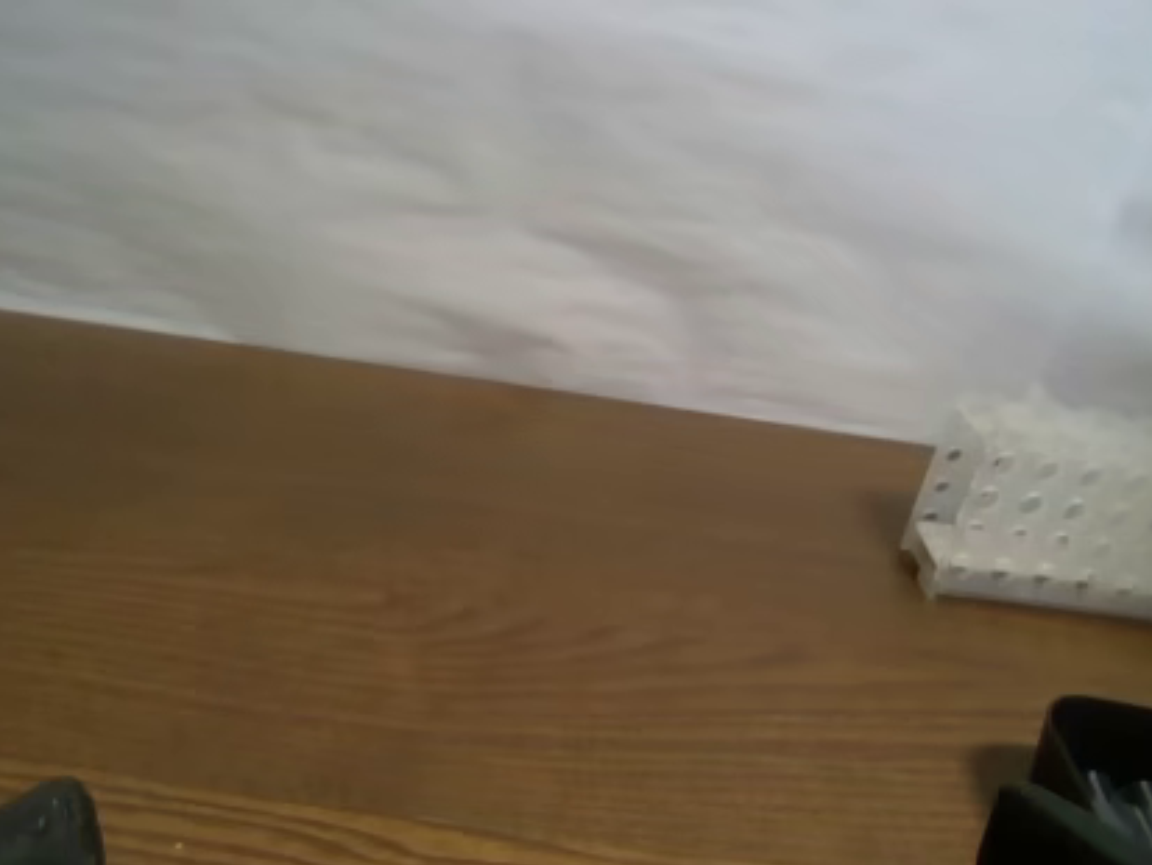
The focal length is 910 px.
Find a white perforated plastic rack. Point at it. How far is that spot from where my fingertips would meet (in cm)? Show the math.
Where the fingertips would meet: pixel (536, 838), depth ≈ 9.7 cm
White perforated plastic rack: pixel (1094, 512), depth ≈ 43.8 cm
Ahead = object depth - fingertip depth = 43.8 - 9.7 = 34.1 cm
Right of the fingertips ≈ 27.3 cm
Down from the fingertips ≈ -3.3 cm
Distance = √(ahead² + right² + down²) = √(34.1² + 27.3² + (-3.3)²) = 43.8 cm
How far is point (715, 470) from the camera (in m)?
0.55
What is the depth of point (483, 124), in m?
0.54
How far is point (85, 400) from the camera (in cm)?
53.0
